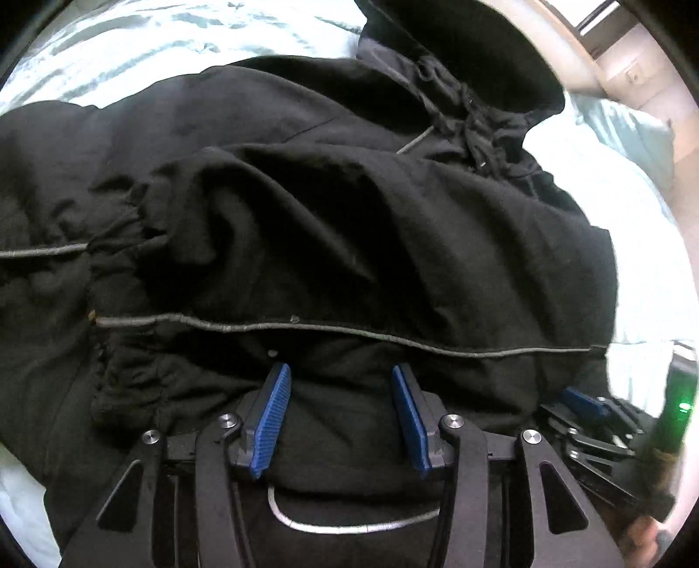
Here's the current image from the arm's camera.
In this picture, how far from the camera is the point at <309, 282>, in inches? Approximately 4.3 inches.
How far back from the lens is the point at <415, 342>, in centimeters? Approximately 11.9 centimeters.
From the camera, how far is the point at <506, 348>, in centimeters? Approximately 12.3 centimeters.
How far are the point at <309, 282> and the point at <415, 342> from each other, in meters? Approximately 0.054 meters.
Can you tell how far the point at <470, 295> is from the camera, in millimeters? Approximately 115 millimeters.
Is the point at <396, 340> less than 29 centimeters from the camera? Yes.
